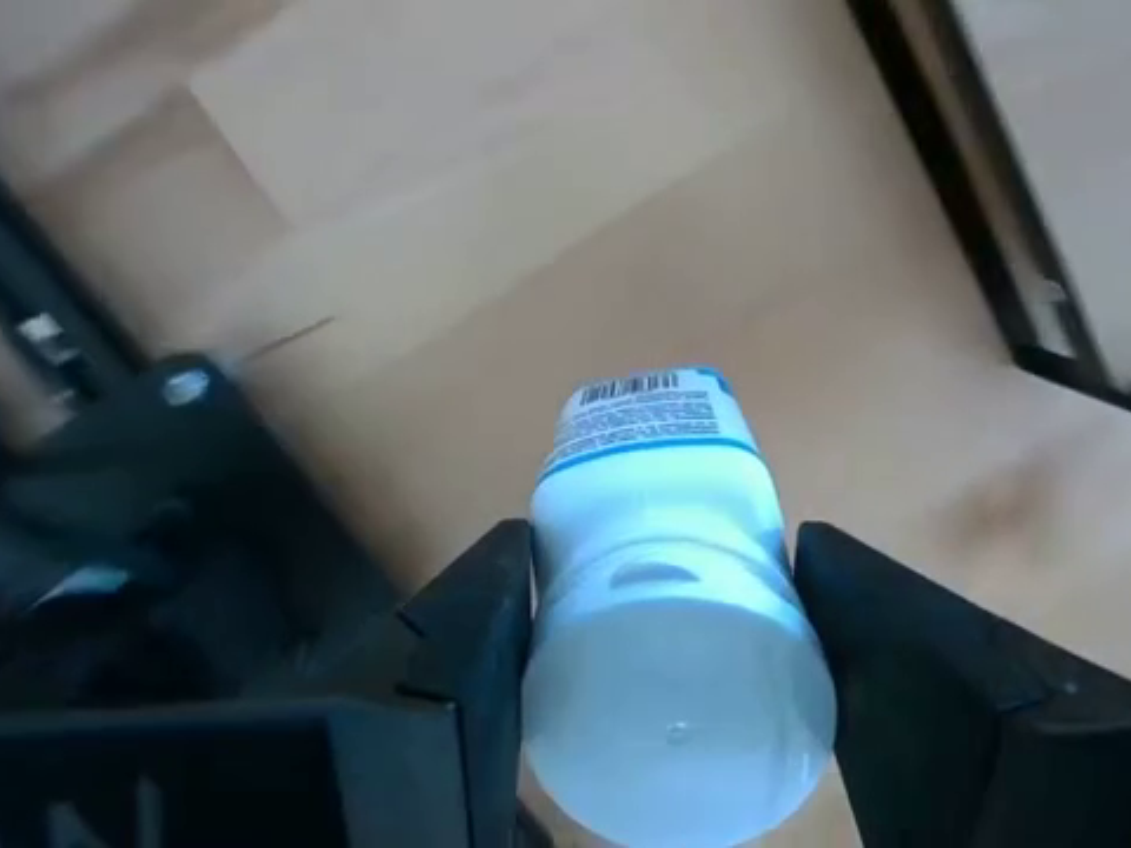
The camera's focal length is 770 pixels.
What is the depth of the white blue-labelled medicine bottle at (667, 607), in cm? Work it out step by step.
Actual span: about 3.2 cm
Edges: (538, 607), (802, 607)
Apparent span = 802 - 538 = 264 px
Distance = focal length * actual span / apparent span = 770 * 3.2 / 264 = 9.3 cm
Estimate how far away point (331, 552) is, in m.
0.234
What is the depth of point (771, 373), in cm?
25.2
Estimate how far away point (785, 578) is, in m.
0.100
